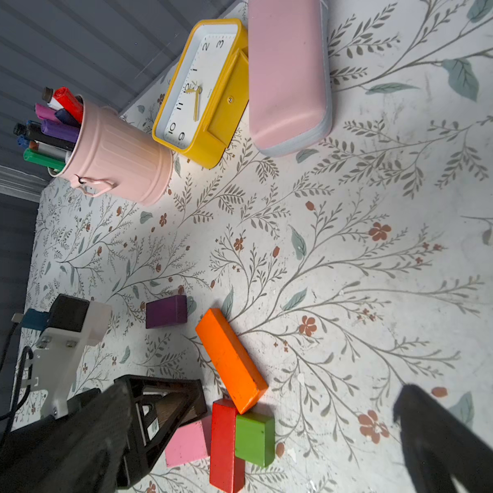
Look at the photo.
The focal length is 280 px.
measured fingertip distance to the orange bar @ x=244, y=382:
0.156 m.
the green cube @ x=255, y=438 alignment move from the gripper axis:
Left 0.010 m; down 0.143 m.
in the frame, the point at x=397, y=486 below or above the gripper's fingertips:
Below.
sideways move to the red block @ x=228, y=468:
Left 0.033 m.
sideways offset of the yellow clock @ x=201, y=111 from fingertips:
Left 0.078 m.
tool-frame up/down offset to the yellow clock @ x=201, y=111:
Up 0.070 m.
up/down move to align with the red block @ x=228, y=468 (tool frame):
Down 0.174 m.
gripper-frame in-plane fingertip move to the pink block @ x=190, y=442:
Left 0.073 m; down 0.185 m.
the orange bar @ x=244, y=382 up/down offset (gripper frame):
Down 0.119 m.
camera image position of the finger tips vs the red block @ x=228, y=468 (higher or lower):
Higher.
